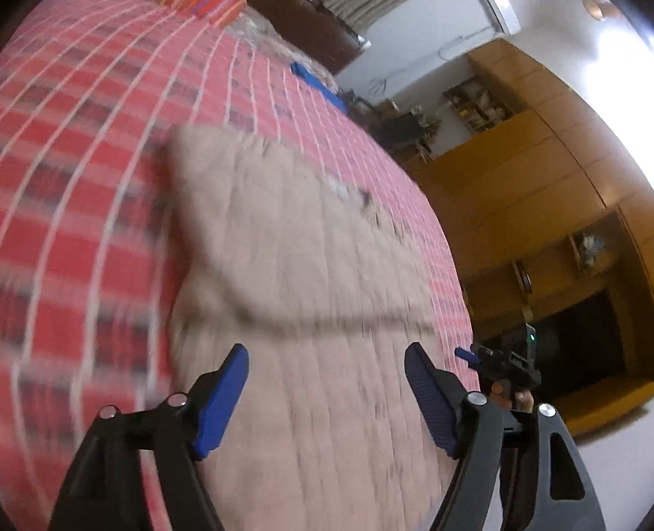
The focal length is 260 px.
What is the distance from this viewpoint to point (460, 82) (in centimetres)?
244.2

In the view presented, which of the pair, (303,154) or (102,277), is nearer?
(102,277)

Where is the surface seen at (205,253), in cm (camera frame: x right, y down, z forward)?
(-8.9, -1.0, 17.9)

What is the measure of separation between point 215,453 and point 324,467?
0.335 feet

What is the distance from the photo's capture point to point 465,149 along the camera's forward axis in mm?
1833

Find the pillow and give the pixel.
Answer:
(217,1)

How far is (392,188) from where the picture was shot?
68.2cm

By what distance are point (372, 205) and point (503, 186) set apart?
1698 millimetres

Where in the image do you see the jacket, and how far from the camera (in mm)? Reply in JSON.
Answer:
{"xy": [308, 328], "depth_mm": 233}

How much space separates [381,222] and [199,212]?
348mm

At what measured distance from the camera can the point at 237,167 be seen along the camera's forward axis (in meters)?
0.24

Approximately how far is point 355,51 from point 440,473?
303.1 centimetres

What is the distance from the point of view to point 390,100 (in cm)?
266.5

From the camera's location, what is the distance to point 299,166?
0.33m

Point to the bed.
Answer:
[69,165]

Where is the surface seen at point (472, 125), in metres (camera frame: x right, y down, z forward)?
(1.628, -1.602, 2.332)

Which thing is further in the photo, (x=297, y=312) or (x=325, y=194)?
(x=325, y=194)

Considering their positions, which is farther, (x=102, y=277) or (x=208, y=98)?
(x=208, y=98)

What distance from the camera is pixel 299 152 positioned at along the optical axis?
38.0cm

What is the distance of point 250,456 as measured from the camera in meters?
0.14
